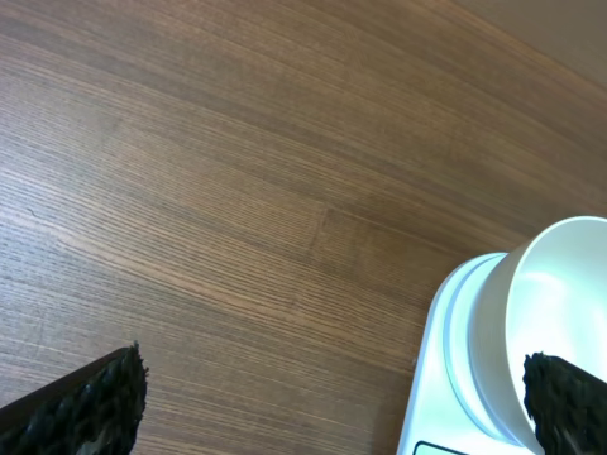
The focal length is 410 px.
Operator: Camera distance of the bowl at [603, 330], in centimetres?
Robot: The depth is 30.0 centimetres.
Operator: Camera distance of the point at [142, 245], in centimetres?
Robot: The depth is 28.8 centimetres.
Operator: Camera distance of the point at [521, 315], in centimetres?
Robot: The depth is 29.6 centimetres.
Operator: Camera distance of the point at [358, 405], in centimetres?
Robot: The depth is 29.0 centimetres.
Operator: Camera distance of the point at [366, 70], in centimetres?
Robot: The depth is 37.6 centimetres.
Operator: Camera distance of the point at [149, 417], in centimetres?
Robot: The depth is 26.0 centimetres.
